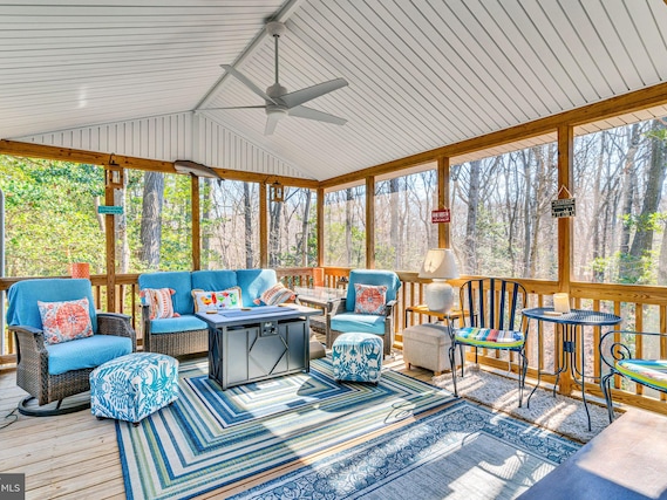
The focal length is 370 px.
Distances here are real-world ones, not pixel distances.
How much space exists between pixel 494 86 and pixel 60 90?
4.07 meters

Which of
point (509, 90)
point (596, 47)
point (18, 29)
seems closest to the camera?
point (18, 29)

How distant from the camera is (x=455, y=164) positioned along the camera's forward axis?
4.93 metres

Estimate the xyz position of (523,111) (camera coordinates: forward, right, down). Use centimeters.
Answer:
(377, 188, -137)

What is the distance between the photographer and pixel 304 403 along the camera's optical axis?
3.24m

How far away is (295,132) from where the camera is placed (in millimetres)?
5505

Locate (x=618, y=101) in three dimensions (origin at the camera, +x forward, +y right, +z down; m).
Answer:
(3.29, 2.44, -1.28)

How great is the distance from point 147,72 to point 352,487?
12.9 feet

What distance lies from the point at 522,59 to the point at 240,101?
3.42 metres

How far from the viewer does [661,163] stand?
11.9ft

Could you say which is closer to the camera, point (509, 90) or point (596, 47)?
point (596, 47)

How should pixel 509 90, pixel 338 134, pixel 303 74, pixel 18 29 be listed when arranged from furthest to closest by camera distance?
pixel 338 134 → pixel 303 74 → pixel 509 90 → pixel 18 29

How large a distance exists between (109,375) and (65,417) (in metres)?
0.63

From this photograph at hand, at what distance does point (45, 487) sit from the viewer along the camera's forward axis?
2059mm

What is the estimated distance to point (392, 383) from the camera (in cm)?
376

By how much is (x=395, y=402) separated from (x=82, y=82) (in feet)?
13.3

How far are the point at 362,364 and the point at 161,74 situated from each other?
3.57 meters

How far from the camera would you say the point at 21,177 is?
18.5 feet

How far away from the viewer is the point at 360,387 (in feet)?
11.9

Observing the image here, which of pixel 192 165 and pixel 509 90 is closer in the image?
pixel 509 90

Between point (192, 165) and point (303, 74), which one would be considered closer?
point (303, 74)

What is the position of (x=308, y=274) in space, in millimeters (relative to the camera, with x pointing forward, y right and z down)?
(6722, -451, 445)

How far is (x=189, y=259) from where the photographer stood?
558 centimetres
